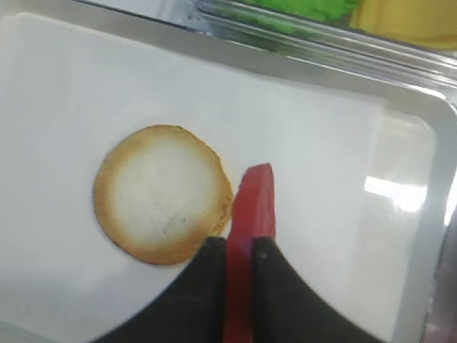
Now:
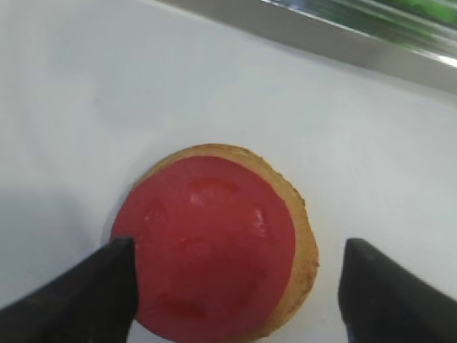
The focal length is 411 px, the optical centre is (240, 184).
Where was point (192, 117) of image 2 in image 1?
[145, 111]
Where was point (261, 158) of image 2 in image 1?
[189, 131]
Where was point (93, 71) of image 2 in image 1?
[77, 85]
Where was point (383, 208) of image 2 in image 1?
[279, 163]
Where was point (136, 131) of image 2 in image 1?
[107, 123]
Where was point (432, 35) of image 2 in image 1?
[290, 44]
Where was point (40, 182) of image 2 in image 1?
[42, 162]
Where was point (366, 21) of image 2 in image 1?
[250, 39]
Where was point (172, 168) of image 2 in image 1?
[130, 141]
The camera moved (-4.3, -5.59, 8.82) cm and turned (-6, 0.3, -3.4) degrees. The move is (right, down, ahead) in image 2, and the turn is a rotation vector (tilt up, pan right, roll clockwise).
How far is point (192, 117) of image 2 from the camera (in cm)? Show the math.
Match in image 1: (145, 111)
Lens distortion: small
Corrected for the turn = (145, 111) rotated by (6, -0.3, 3.4) degrees = (146, 60)
Shift in y = 60 - 117 = -57 px
Pixels from centre = 60 - 184 = -124 px
Depth = (focal length * move down - pixels from centre * move ahead) / shift = (411 * (-5.59) - (-124) * 8.82) / (-57) = (-2297.49 - (-1093.68)) / (-57) = -1203.81 / (-57) = 21.1 cm
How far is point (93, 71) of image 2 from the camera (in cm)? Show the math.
Match in image 1: (77, 85)
Lens distortion: small
Corrected for the turn = (77, 85) rotated by (6, -0.3, 3.4) degrees = (77, 28)
Shift in y = 28 - 71 = -43 px
Pixels from centre = 28 - 184 = -156 px
Depth = (focal length * move down - pixels from centre * move ahead) / shift = (411 * (-5.59) - (-156) * 8.82) / (-43) = (-2297.49 - (-1375.92)) / (-43) = -921.57 / (-43) = 21.4 cm
